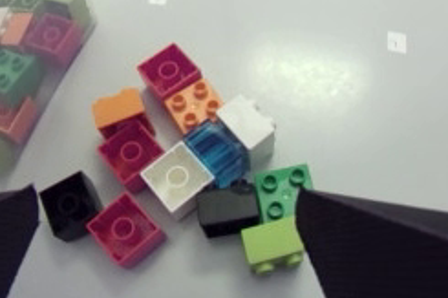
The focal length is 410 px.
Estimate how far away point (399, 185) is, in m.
0.221
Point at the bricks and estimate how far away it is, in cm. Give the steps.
Position in the image: (183, 167)
Edge pixels: (158, 198), (198, 161)
Apparent size = √((198 − 158)² + (198 − 161)²) = 54 px
True size ≈ 3.1 cm
Distance = focal length × true size ÷ apparent size = 410 × 3.1 ÷ 54 = 23.5 cm
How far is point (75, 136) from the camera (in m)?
0.288
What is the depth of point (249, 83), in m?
0.282
